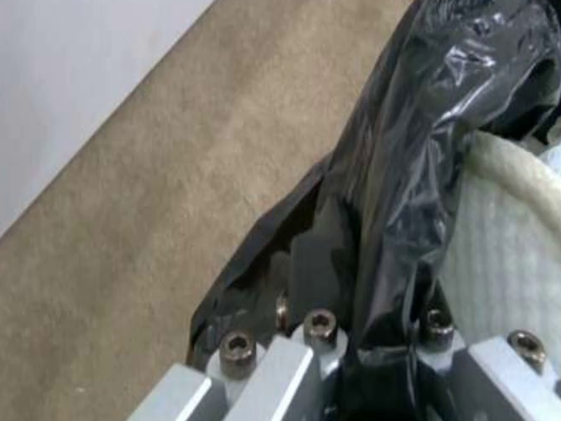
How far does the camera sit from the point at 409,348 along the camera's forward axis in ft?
0.310

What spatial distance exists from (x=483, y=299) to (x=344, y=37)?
2.701 ft

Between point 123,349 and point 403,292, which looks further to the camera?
point 123,349

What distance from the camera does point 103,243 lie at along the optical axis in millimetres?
550

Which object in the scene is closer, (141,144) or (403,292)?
(403,292)

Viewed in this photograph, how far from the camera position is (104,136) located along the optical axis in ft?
2.007

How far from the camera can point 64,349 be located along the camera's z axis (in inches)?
19.11

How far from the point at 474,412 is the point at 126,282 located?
513 millimetres

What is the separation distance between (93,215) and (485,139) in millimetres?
536

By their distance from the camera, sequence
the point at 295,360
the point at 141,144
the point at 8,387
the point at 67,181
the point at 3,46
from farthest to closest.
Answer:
1. the point at 141,144
2. the point at 67,181
3. the point at 8,387
4. the point at 3,46
5. the point at 295,360

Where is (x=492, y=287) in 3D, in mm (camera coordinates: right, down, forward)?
(64, 17, 120)

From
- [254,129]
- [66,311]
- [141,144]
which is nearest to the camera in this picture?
[66,311]

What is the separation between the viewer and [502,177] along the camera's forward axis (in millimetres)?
115

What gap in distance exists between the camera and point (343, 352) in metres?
0.096

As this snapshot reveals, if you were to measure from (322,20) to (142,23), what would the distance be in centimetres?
42.0

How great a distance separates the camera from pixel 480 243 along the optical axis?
0.122m

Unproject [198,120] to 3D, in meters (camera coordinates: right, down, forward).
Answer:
(-0.128, -0.107, 0.678)

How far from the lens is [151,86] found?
67.2 centimetres

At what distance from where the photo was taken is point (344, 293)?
0.106 meters

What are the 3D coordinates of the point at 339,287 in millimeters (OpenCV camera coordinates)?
(15, 15, 107)

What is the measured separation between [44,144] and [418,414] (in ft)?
1.690

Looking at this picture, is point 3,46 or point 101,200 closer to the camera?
point 3,46

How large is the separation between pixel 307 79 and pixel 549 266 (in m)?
0.717
